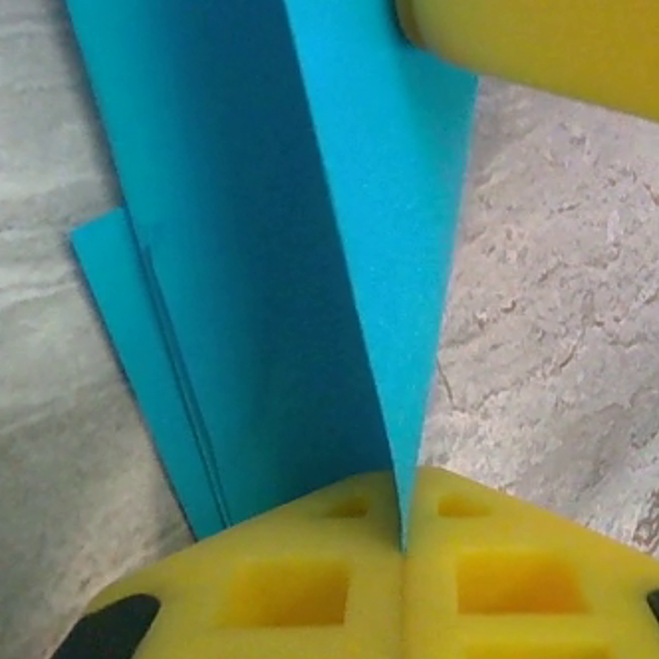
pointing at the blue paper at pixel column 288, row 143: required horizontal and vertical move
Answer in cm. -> The offset is 1.0 cm left and 4.7 cm up.
